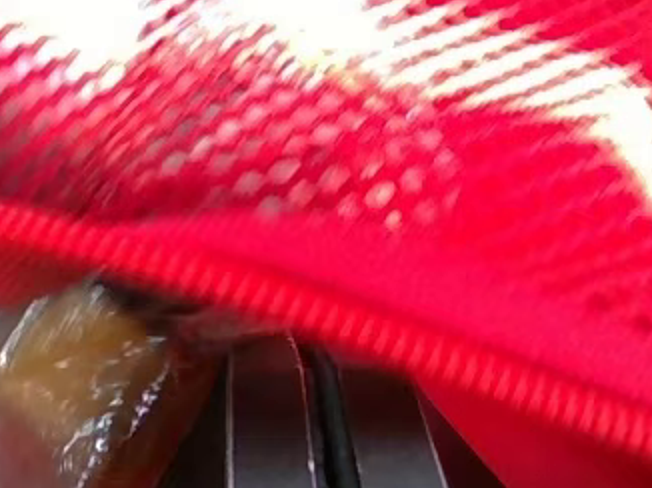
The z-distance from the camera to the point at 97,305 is 3.3 in.
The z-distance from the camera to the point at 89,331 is 3.3 in.
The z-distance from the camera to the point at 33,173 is 3.4 in.
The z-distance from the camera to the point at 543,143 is 4.0 in.
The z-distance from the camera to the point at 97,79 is 3.7 in.
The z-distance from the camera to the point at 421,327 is 2.9 in.
